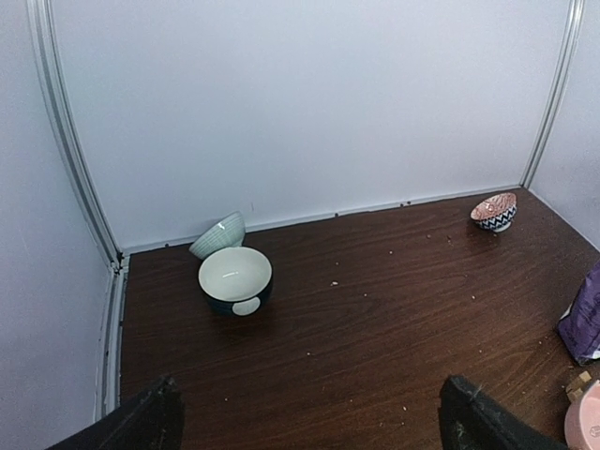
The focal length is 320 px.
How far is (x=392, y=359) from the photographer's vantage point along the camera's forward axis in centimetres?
41.3

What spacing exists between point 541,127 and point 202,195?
3.212ft

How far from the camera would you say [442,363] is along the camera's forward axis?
0.41m

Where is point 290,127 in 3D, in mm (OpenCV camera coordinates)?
(-33, -196, 559)

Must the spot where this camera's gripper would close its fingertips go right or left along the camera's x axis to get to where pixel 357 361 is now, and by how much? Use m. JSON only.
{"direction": "right", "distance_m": 0.068}

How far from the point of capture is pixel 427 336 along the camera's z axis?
1.453 feet

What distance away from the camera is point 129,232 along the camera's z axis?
0.57m

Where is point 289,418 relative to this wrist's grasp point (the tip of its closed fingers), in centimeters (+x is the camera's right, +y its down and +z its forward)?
(-2.5, 17.4, 25.2)

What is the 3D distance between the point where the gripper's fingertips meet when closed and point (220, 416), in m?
0.32

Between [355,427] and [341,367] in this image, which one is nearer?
[355,427]

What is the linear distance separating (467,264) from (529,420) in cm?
32.2

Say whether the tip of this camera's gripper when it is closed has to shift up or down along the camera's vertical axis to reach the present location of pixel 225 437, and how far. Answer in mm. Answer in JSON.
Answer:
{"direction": "down", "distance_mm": 192}

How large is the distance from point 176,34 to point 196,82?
0.09 meters

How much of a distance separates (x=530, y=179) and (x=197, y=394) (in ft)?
3.56

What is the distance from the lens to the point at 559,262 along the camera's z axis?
575 millimetres

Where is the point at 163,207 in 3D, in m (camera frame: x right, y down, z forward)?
(-0.281, -0.053, 0.569)

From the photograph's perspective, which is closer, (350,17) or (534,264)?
(350,17)

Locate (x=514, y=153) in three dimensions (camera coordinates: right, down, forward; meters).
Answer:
(0.621, -0.245, 0.792)

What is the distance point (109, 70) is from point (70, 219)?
251mm

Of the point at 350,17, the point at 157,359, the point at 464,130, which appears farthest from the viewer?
the point at 464,130

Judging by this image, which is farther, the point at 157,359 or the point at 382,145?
the point at 382,145

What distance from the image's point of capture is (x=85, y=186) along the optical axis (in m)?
0.46

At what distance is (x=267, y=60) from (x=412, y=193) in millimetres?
476

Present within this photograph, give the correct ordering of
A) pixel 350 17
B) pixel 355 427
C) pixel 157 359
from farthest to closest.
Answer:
1. pixel 350 17
2. pixel 157 359
3. pixel 355 427

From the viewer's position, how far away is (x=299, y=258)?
0.57m

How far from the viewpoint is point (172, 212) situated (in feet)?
1.91

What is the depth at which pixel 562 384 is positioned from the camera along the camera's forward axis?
35.2 cm
